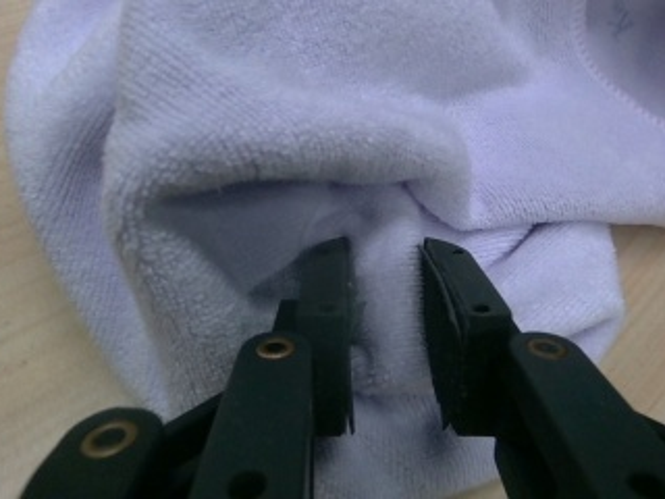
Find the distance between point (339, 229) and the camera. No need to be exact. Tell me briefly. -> Approximately 10 centimeters.
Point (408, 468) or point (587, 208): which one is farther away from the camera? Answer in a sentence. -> Point (587, 208), it's more distant.
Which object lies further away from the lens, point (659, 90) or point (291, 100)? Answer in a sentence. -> Point (659, 90) is the more distant one.
